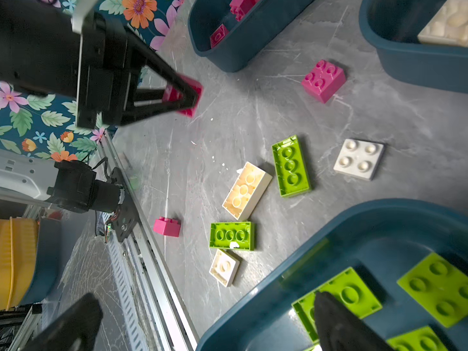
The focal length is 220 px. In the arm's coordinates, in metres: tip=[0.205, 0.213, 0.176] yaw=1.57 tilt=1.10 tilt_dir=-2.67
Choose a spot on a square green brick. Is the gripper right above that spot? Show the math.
Square green brick: at (227, 233)
Where the gripper would land: (317, 295)
Error right in the image ≈ -0.092 m
Error up in the image ≈ 0.068 m
Image right, in the arm's axes = (cos(yaw), sin(yaw)) = (cos(1.57), sin(1.57)) = (0.001, 1.000)
Image up, in the arm's axes = (-sin(yaw), cos(yaw)) = (-1.000, 0.001)
Move = error right × image right + error up × image up = -0.092 × (0.001, 1.000) + 0.068 × (-1.000, 0.001) = (-0.068, -0.092) m
Target = tip + move = (0.205, 0.213) + (-0.068, -0.092) = (0.137, 0.121) m
Length of the move = √((-0.068)² + (-0.092)²) = 0.114 m
Lined up (within 0.02 m)? 0.114 ≥ 0.02, so no
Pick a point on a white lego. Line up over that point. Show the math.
White lego: at (359, 155)
Where the gripper would land: (317, 295)
Error right in the image ≈ 0.066 m
Error up in the image ≈ 0.111 m
Image right, in the arm's axes = (cos(yaw), sin(yaw)) = (cos(1.57), sin(1.57)) = (0.001, 1.000)
Image up, in the arm's axes = (-sin(yaw), cos(yaw)) = (-1.000, 0.001)
Move = error right × image right + error up × image up = 0.066 × (0.001, 1.000) + 0.111 × (-1.000, 0.001) = (-0.111, 0.066) m
Target = tip + move = (0.205, 0.213) + (-0.111, 0.066) = (0.094, 0.279) m
Length of the move = √((-0.111)² + 0.066²) = 0.129 m
Lined up before moving (within 0.02 m)? 0.129 ≥ 0.02, so no
